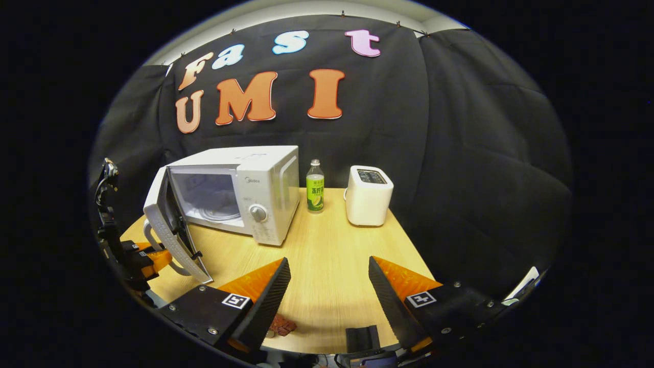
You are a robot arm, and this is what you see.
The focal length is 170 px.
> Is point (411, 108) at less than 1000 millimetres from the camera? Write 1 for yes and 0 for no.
1
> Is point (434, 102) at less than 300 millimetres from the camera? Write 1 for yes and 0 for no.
0
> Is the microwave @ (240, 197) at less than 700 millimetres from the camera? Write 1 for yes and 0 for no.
1
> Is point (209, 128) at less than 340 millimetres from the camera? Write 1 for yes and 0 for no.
0
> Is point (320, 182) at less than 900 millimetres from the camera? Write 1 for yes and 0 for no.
1
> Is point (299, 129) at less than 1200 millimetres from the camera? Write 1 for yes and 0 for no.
1
